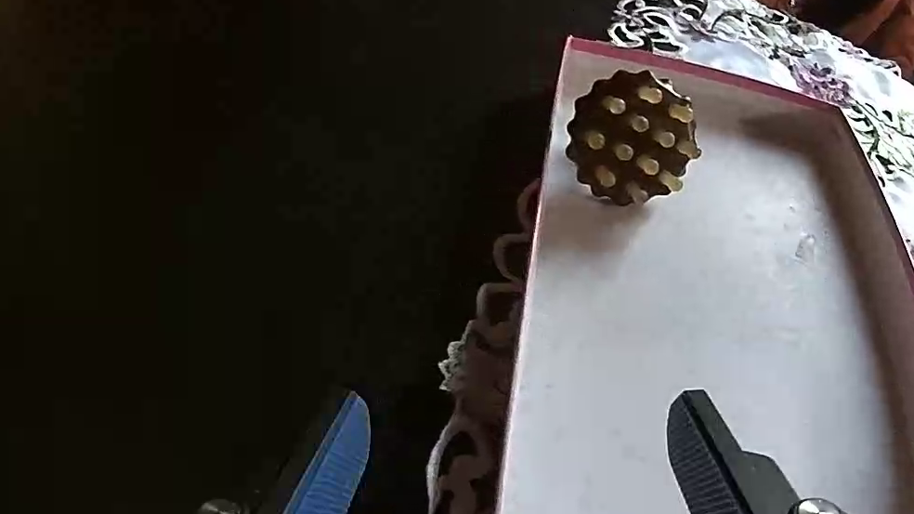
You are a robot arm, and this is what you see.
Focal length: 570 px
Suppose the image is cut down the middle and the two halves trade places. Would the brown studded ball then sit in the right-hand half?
no
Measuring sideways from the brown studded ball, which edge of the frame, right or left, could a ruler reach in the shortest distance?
right
